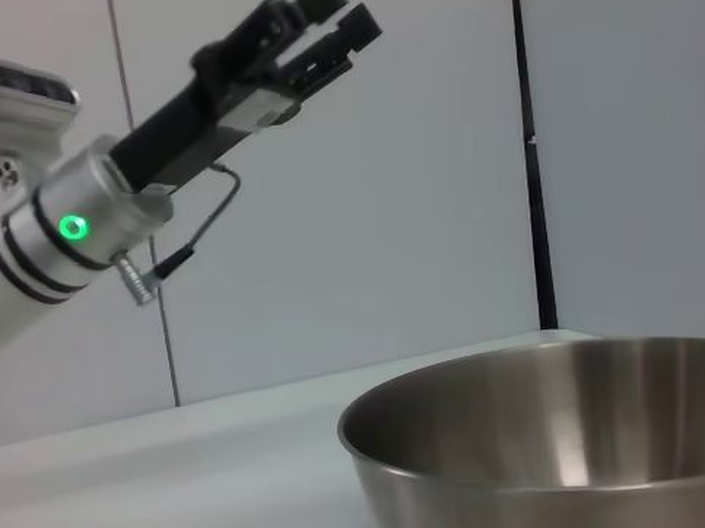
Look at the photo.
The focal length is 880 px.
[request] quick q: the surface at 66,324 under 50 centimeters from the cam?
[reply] No.
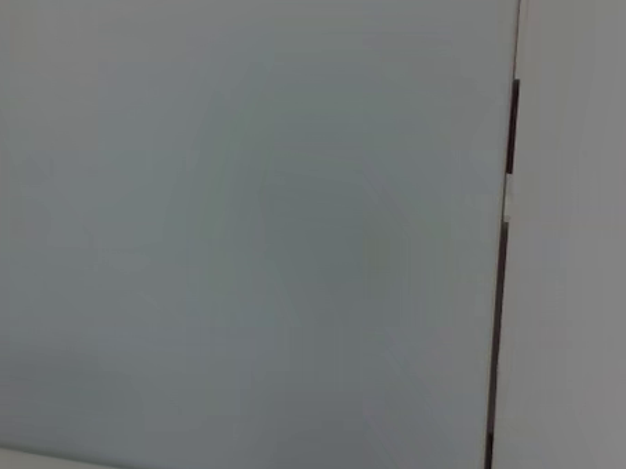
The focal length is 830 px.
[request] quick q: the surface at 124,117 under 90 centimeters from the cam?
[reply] Yes.
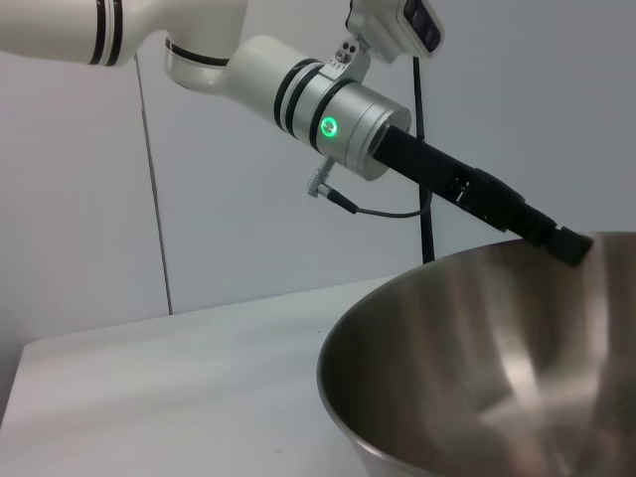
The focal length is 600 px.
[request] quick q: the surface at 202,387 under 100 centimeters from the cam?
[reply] Yes.
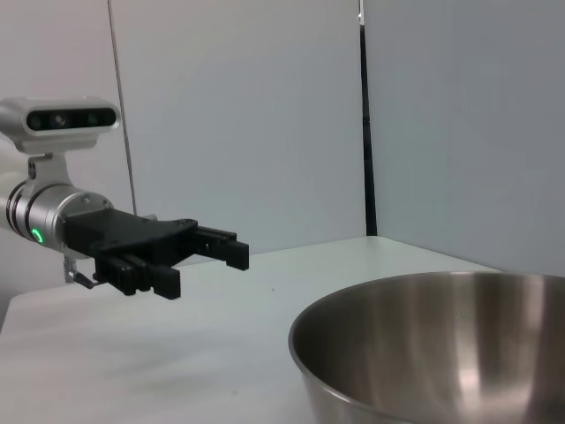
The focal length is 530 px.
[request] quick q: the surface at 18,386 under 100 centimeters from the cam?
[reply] Yes.
